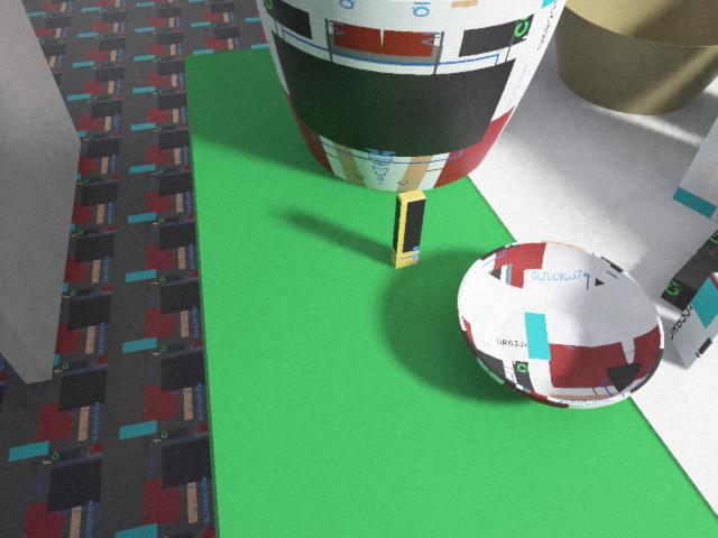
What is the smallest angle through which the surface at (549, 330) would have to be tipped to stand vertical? 90°
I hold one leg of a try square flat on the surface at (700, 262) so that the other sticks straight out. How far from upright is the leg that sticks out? 0°
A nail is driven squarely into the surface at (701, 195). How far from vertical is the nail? 90°
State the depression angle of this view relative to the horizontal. 49°
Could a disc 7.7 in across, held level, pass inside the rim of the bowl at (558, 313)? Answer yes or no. no
